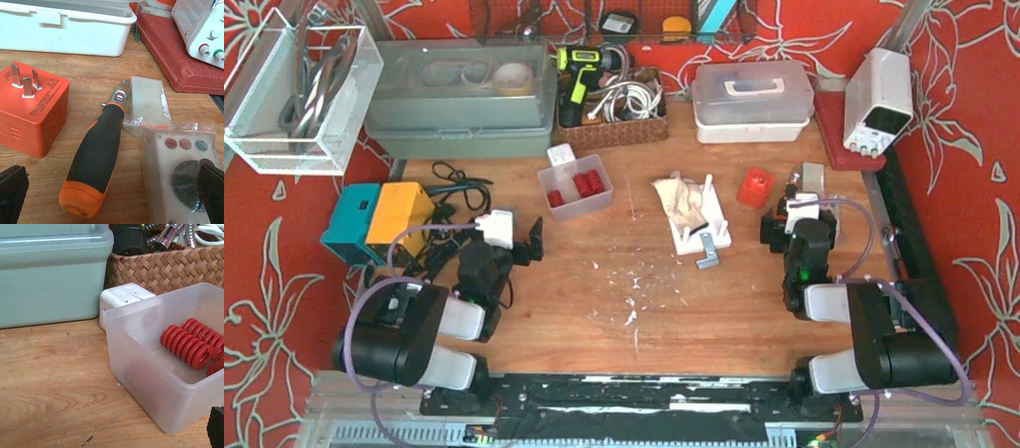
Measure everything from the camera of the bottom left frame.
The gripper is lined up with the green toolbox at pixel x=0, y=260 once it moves one hundred seven millimetres left and forty-three millimetres up.
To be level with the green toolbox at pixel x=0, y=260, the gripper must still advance one hundred eighty-three millimetres.
